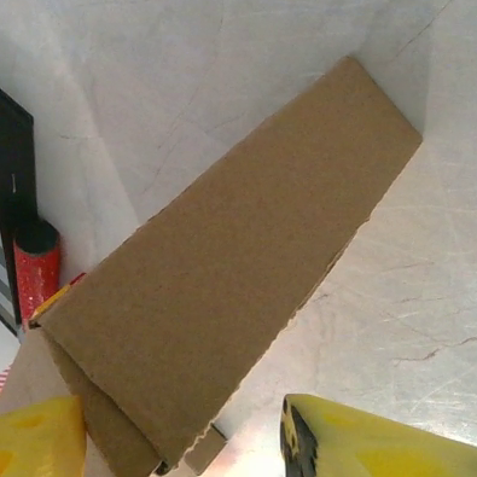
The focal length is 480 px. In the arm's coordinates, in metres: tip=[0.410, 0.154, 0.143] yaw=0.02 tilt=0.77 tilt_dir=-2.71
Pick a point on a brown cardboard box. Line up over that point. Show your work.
Brown cardboard box: pixel (163, 329)
Where the gripper would land: (214, 384)
Offset right in the picture ≈ -0.014 m
Offset up in the picture ≈ 0.006 m
Picture right, in the arm's axes = (cos(yaw), sin(yaw)) = (cos(0.02), sin(0.02)) = (1.000, 0.020)
Picture up, in the arm's axes = (-sin(yaw), cos(yaw)) = (-0.020, 1.000)
Move = offset right * picture right + offset up * picture up = -0.014 * (1.000, 0.020) + 0.006 * (-0.020, 1.000) = (-0.014, 0.006) m
Goal = tip + move = (0.410, 0.154) + (-0.014, 0.006) = (0.396, 0.160) m
Distance to move = sqrt((-0.014)^2 + 0.006^2) = 0.015 m
Already lined up (within 0.02 m)? 0.015 < 0.02, so yes
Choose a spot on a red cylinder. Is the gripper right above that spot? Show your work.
Red cylinder: pixel (38, 240)
Where the gripper would land: (214, 384)
Offset right in the picture ≈ -0.270 m
Offset up in the picture ≈ -0.192 m (measured in the arm's xy plane; from this camera angle, the point appears above the landing spot)
Picture right, in the arm's axes = (cos(yaw), sin(yaw)) = (cos(0.02), sin(0.02)) = (1.000, 0.020)
Picture up, in the arm's axes = (-sin(yaw), cos(yaw)) = (-0.020, 1.000)
Move = offset right * picture right + offset up * picture up = -0.270 * (1.000, 0.020) + (-0.192) * (-0.020, 1.000) = (-0.266, -0.197) m
Goal = tip + move = (0.410, 0.154) + (-0.266, -0.197) = (0.144, -0.043) m
Distance to move = sqrt((-0.266)^2 + (-0.197)^2) = 0.331 m
Lined up (within 0.02 m)? 0.331 >= 0.02, so no
